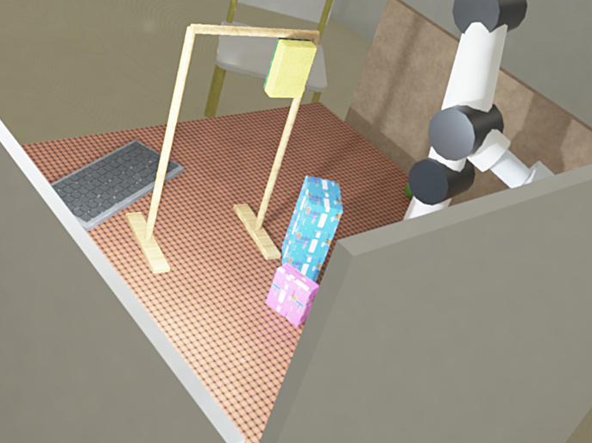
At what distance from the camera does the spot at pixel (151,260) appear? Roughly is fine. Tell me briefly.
Roughly 1.4 meters from the viewpoint.
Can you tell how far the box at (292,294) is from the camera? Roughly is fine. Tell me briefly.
1.4 meters from the camera.
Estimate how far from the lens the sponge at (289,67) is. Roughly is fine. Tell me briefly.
About 1.3 meters.
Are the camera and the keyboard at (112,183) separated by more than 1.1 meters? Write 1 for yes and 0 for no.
1
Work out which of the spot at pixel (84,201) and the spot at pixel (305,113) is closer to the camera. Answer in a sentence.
That would be the spot at pixel (84,201).
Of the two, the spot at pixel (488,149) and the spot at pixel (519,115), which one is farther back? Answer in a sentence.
My answer is the spot at pixel (519,115).
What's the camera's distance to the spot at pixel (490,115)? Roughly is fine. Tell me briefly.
Approximately 1.3 meters.
